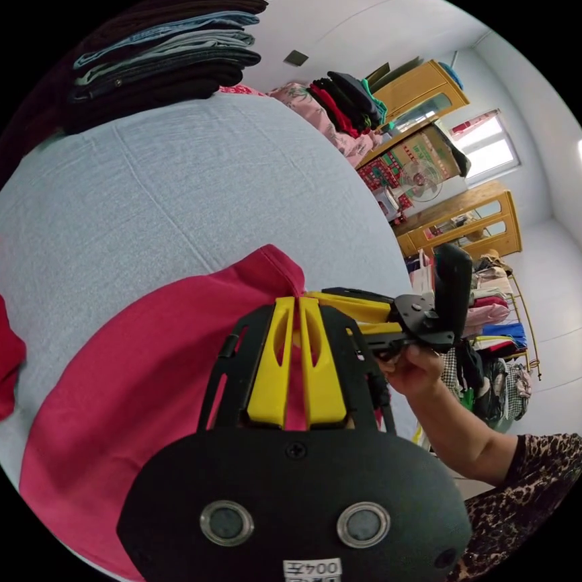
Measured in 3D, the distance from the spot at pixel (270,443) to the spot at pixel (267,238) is 8.4 in.
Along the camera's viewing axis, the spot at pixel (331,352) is 3.2 in out.
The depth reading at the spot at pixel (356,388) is 2.6 in.
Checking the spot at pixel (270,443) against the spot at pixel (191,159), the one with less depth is the spot at pixel (270,443).
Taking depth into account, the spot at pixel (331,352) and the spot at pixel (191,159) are 10.4 in apart.
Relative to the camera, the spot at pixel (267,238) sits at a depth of 8.9 in.
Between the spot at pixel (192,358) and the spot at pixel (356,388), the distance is 5.4 in.
